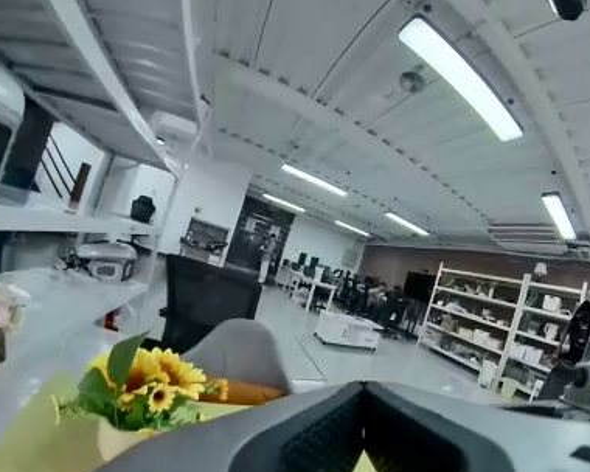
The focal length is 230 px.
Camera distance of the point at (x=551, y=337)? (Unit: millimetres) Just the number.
1938

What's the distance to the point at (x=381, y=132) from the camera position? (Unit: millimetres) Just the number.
2691

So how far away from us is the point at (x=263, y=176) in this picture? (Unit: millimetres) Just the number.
4943

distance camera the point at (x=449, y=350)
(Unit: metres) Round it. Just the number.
3.49

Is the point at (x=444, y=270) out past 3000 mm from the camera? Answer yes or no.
yes

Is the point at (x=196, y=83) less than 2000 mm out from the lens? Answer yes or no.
yes

